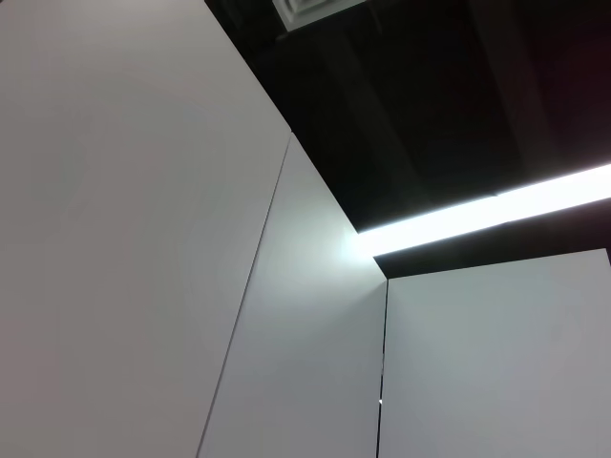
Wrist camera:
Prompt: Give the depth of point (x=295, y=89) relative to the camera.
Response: 2877mm from the camera.

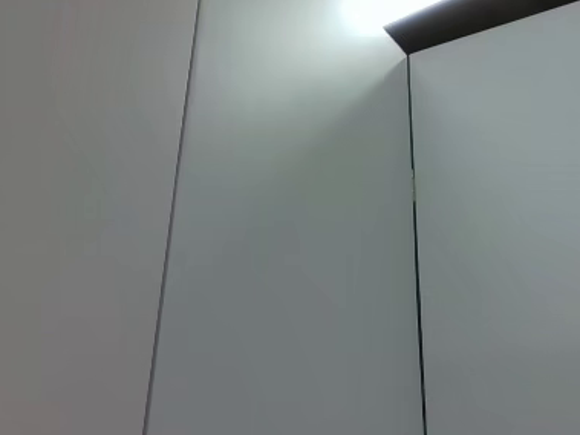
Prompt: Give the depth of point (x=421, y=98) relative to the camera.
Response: 1210mm from the camera.

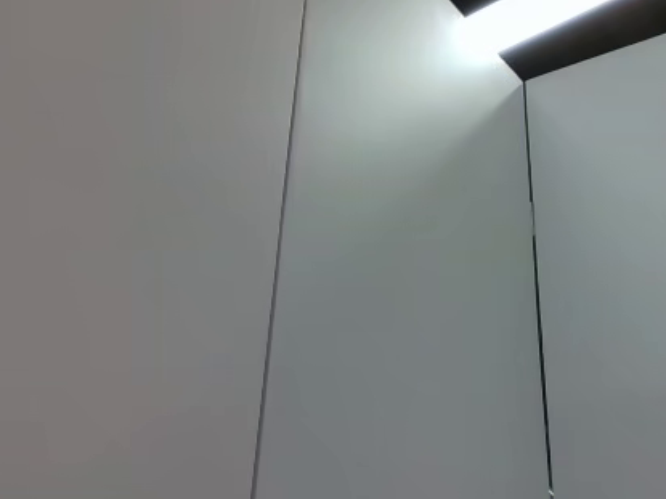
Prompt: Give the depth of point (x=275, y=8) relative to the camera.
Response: 767mm from the camera.

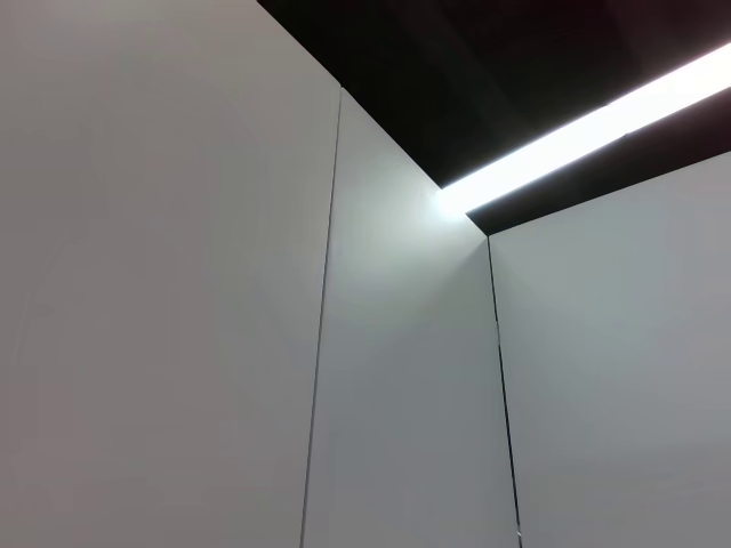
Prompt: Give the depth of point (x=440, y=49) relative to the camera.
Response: 2844mm from the camera.

